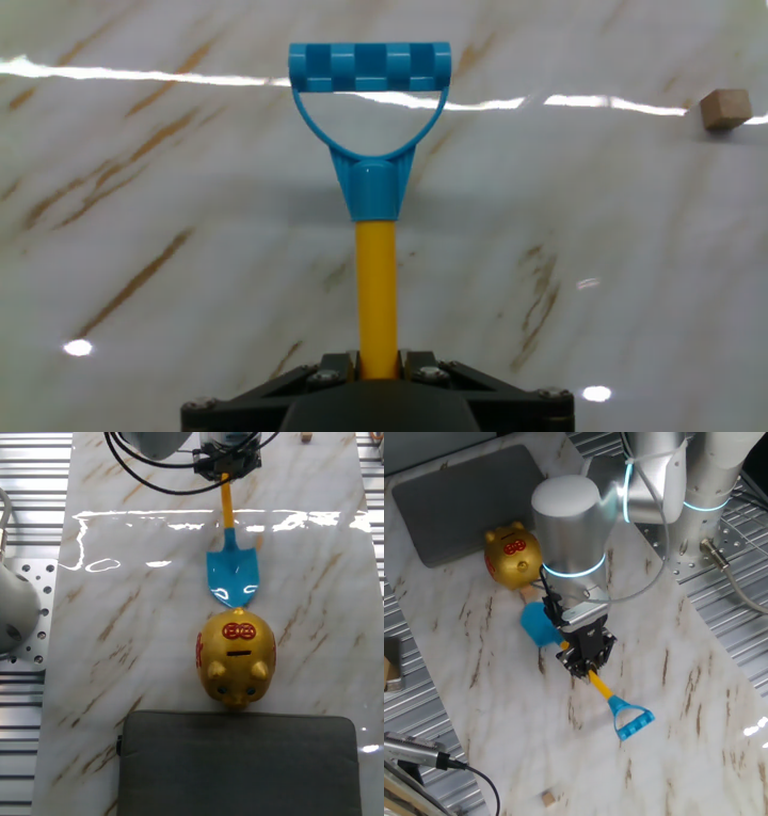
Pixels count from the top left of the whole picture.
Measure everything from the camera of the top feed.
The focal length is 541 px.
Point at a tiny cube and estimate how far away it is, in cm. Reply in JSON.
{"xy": [723, 108], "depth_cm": 33.4}
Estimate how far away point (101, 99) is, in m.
0.335
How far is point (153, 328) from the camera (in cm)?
30.1
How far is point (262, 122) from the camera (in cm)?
33.6
